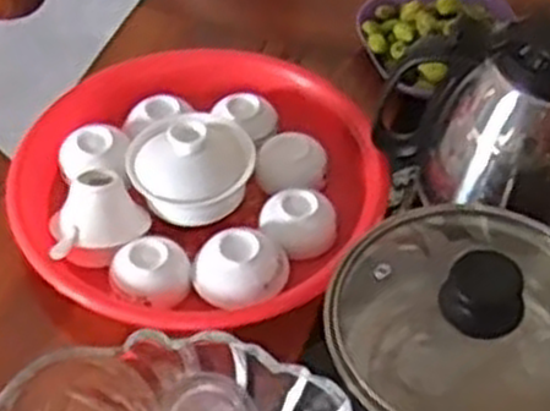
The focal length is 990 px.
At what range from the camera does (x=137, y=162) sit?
0.66 meters

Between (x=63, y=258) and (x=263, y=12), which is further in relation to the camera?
(x=263, y=12)

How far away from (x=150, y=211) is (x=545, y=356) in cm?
28.7

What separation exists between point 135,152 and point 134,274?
85 mm

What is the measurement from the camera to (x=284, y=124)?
737 mm

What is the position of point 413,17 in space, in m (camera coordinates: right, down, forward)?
(0.109, -0.148, 0.775)

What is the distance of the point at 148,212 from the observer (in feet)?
2.21

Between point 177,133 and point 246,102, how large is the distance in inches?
3.84

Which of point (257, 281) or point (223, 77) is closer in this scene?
point (257, 281)

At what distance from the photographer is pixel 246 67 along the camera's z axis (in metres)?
0.74

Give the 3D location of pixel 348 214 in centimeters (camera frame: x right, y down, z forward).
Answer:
(5.2, 0.6, 69.6)

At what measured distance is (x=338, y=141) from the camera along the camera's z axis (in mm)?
716

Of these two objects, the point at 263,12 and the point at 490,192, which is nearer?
the point at 490,192

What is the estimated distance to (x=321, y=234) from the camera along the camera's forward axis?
2.174 ft

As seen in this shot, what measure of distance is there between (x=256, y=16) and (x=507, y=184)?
31.0cm

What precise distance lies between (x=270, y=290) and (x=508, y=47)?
211 millimetres

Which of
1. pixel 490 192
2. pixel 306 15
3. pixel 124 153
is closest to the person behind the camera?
pixel 490 192

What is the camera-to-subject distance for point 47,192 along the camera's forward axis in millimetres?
689

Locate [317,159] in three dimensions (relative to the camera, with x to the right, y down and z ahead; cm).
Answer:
(3.1, -3.3, 70.3)

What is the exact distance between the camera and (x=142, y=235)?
656 mm

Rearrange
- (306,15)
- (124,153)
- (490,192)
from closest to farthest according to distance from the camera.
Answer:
(490,192)
(124,153)
(306,15)

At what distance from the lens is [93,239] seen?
0.65 meters

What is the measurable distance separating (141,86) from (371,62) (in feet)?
0.60
